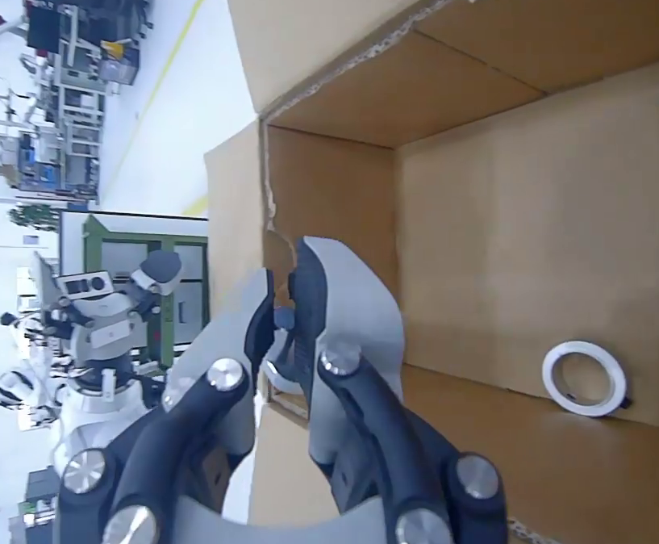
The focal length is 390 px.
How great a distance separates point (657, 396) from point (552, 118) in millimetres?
194

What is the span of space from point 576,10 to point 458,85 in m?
0.09

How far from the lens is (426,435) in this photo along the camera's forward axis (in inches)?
2.99

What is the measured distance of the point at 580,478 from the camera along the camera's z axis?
19.4 cm

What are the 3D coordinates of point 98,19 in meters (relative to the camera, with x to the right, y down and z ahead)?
(-2.362, -2.584, 3.580)

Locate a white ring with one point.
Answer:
(585, 377)

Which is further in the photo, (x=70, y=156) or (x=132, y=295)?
(x=70, y=156)

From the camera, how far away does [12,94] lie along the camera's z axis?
4712mm

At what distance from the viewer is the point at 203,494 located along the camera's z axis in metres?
0.07

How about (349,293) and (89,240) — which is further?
(89,240)

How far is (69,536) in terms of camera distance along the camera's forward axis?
5.6 cm

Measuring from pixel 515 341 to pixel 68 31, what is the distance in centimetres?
504.6

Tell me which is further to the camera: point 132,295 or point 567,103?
point 132,295

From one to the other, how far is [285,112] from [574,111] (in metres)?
0.20

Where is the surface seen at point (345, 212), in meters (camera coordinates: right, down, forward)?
(0.011, -0.053, 0.352)

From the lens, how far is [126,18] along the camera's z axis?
3.54 m

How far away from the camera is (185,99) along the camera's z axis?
2789mm

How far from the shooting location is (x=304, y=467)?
25.8 centimetres
